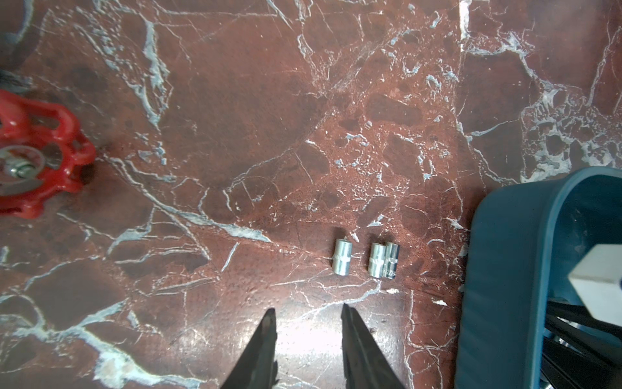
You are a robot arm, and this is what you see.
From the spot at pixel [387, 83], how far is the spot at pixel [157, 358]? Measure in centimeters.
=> I get 25.8 cm.
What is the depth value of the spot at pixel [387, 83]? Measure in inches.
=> About 7.3 in.
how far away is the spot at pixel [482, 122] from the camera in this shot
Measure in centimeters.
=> The camera is 20.6 cm from the spot at pixel [482, 122].
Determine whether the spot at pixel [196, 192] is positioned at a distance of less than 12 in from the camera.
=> Yes
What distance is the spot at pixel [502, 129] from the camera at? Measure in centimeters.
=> Maybe 21.1 cm.
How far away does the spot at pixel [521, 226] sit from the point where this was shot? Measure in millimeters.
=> The depth is 153 mm.
